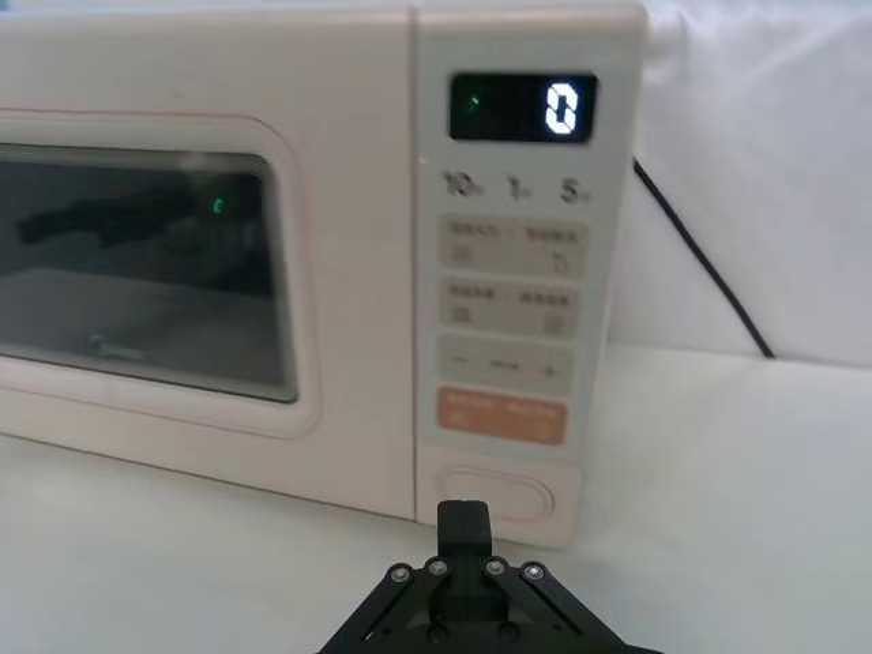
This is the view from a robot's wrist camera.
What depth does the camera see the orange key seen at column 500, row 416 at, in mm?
About 242mm from the camera.
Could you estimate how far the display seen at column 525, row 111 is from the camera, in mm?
It's roughly 188mm from the lens.
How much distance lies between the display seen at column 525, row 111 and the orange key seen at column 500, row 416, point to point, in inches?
Somewhere around 5.0in.
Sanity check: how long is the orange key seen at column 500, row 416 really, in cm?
I make the orange key seen at column 500, row 416 about 5.8cm.
